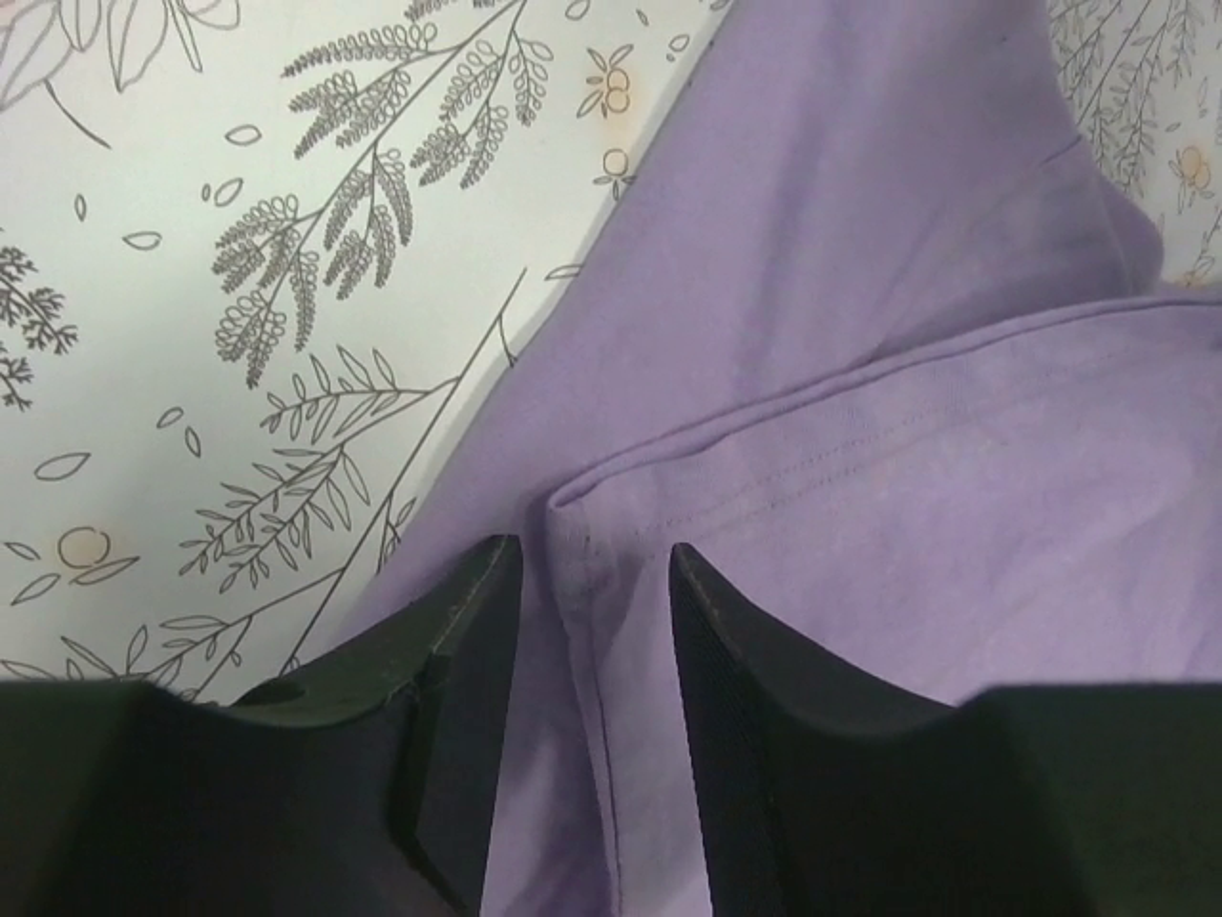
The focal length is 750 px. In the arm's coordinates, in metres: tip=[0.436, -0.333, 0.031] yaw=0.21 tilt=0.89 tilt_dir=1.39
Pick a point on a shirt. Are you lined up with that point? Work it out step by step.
Shirt: at (917, 480)
Going straight down, the gripper lands at: (571, 548)
Offset right in the picture ~ 0.089 m
Offset up in the picture ~ 0.012 m
Picture right, in the arm's axes = (cos(yaw), sin(yaw)) = (cos(0.21), sin(0.21)) = (0.978, 0.208)
Picture up, in the arm's axes = (-sin(yaw), cos(yaw)) = (-0.208, 0.978)
Move = offset right * picture right + offset up * picture up = 0.089 * (0.978, 0.208) + 0.012 * (-0.208, 0.978) = (0.085, 0.030) m
Goal = tip + move = (0.436, -0.333) + (0.085, 0.030) = (0.521, -0.303) m
Distance to move = sqrt(0.085**2 + 0.030**2) = 0.090 m
Lined up (within 0.02 m)? 0.090 >= 0.02, so no
